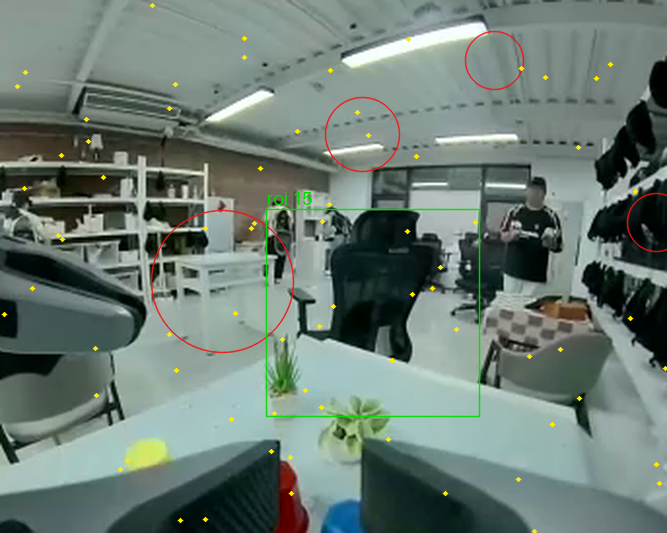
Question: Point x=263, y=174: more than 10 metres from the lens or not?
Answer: No.

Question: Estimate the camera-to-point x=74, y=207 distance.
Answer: The depth of point x=74, y=207 is 2.98 metres.

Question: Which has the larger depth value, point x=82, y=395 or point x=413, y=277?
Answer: Of point x=82, y=395 and point x=413, y=277, the one with the larger depth is point x=413, y=277.

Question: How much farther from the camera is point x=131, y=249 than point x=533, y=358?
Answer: Relative to point x=533, y=358, point x=131, y=249 is further back by 2.51 metres.

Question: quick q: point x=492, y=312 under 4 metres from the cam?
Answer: Yes.

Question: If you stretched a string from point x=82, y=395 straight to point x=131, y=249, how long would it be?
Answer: In the real scene, point x=82, y=395 and point x=131, y=249 are separated by 3.45 metres, point to point.

